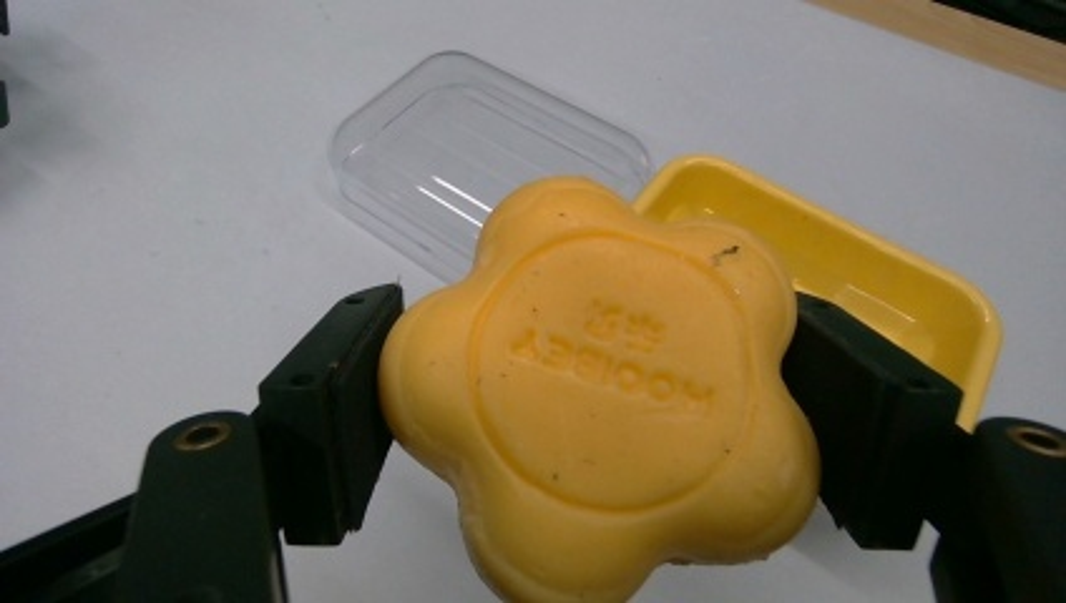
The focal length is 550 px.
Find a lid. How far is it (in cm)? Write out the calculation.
Position in the image: (486, 152)
Edges: (346, 213), (573, 106)
Size in pixels = √((573 - 346)² + (213 - 106)²) = 251 px
Actual size ≈ 12.6 cm
Distance from the camera = focal length × actual size / size in pixels = 550 × 12.6 / 251 = 27.6 cm
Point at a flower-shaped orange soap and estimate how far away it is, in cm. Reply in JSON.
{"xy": [599, 388], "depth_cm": 6.1}
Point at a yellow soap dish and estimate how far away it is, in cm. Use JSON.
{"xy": [878, 270], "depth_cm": 20.0}
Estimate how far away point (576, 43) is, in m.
0.308
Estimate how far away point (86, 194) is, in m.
0.247
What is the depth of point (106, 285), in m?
0.224
